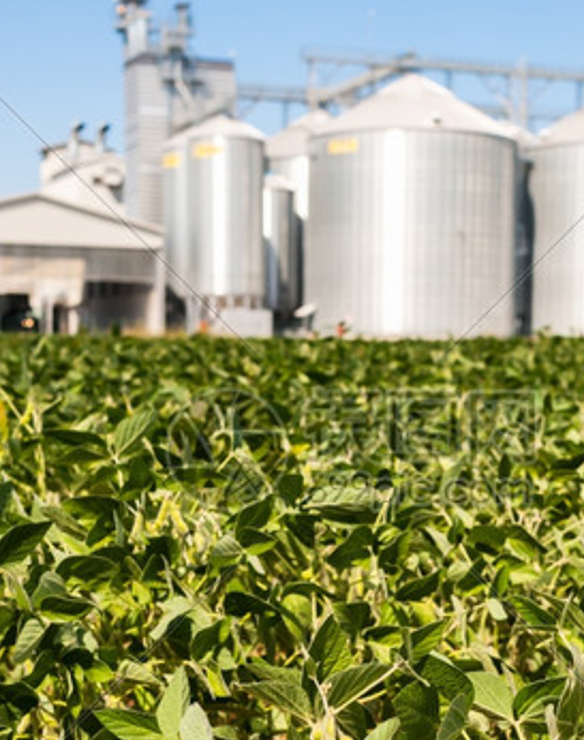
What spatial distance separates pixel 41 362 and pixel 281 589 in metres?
4.90

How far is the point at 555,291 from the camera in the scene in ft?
125

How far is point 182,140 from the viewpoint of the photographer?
41297mm

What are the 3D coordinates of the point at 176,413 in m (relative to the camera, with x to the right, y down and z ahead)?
(-0.36, 0.14, 3.78)

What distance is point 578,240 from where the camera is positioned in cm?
3701

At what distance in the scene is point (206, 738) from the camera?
144 cm

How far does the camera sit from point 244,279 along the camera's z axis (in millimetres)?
39939

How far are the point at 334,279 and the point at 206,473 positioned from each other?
113 feet

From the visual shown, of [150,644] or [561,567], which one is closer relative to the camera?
[150,644]

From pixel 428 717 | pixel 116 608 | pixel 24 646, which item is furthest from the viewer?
pixel 116 608

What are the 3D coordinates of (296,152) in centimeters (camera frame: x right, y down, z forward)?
(19, -834, 4707)

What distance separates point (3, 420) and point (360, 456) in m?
1.01

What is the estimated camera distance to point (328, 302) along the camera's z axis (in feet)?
122

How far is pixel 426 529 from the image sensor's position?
2.47 metres

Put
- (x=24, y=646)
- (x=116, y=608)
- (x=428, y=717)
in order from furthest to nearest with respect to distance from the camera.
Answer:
1. (x=116, y=608)
2. (x=24, y=646)
3. (x=428, y=717)

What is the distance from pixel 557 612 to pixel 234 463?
4.45 ft

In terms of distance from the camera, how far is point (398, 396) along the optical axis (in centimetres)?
568

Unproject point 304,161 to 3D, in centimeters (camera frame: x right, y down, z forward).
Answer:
(49, -765, 4491)

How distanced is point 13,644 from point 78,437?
57cm

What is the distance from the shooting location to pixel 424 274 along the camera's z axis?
35.6m

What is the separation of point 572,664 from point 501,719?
17cm

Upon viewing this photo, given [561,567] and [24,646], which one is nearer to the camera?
[24,646]
